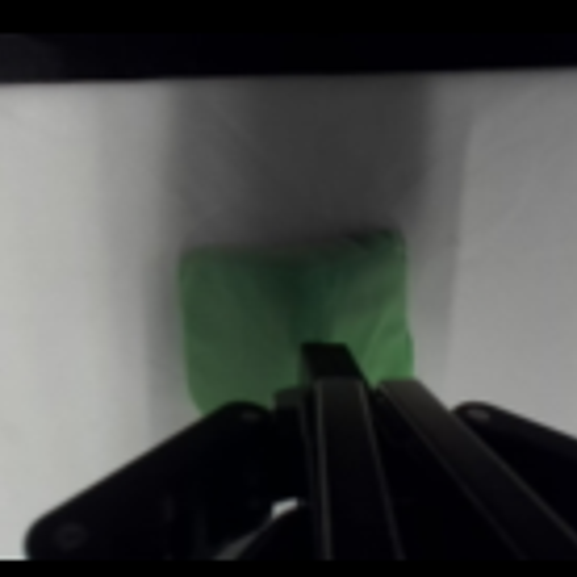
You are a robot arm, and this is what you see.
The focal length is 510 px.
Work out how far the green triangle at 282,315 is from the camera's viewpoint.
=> Roughly 7.6 inches
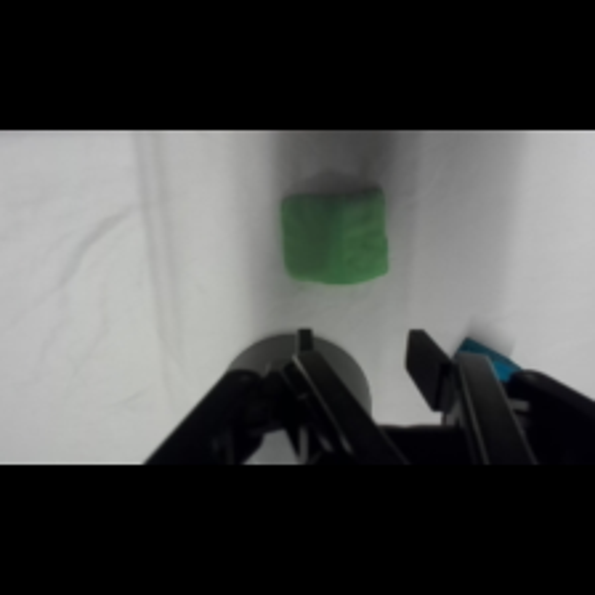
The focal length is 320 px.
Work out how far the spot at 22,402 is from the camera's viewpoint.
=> Roughly 14.2 inches
